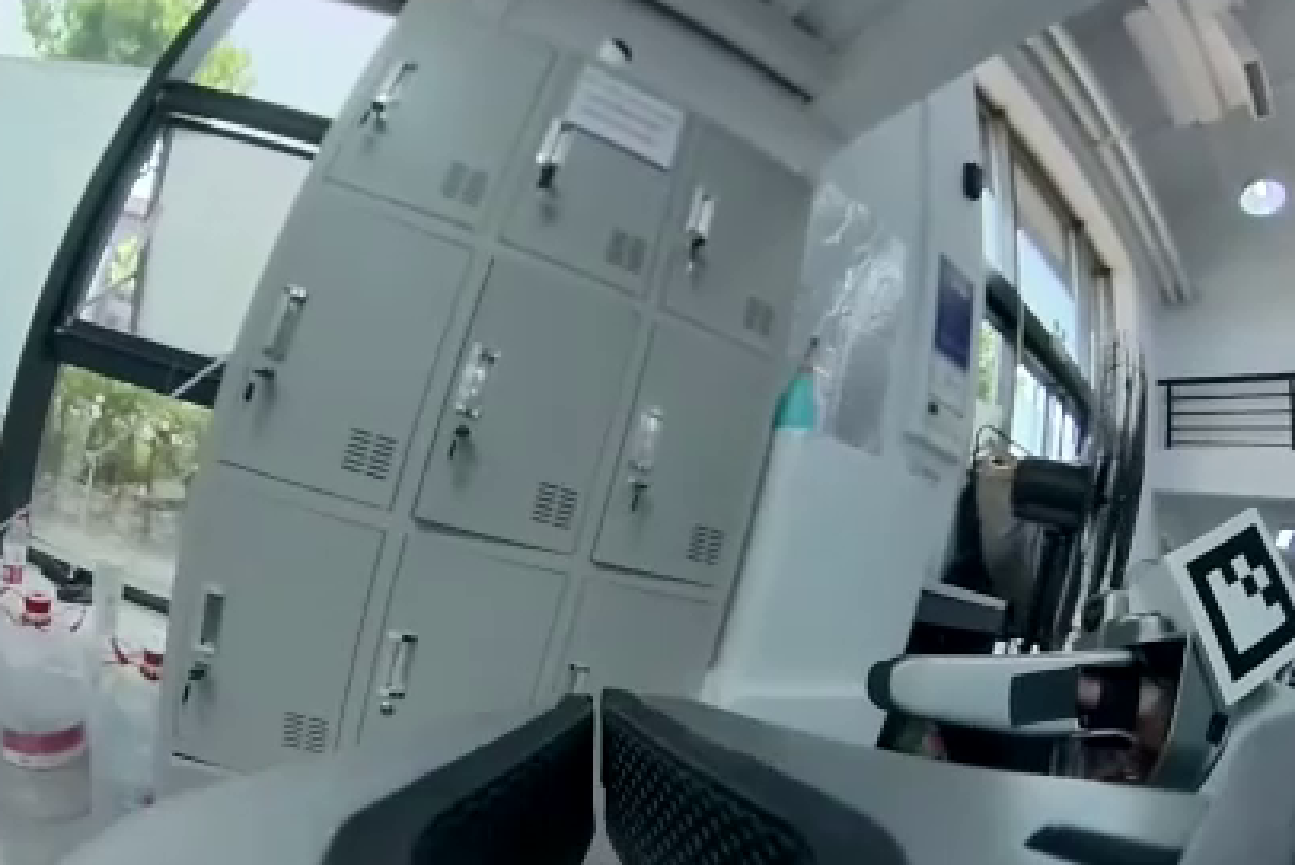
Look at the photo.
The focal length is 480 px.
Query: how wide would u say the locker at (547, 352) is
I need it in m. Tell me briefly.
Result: Somewhere near 0.251 metres.
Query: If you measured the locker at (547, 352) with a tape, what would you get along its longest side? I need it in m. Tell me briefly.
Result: About 0.428 metres, I think.
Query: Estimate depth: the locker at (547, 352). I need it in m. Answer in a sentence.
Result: The depth is 0.746 metres.
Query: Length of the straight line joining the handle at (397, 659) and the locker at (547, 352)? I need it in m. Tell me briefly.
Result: ~0.528 metres
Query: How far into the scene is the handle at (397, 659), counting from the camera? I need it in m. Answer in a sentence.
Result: The camera is 0.676 metres from the handle at (397, 659).
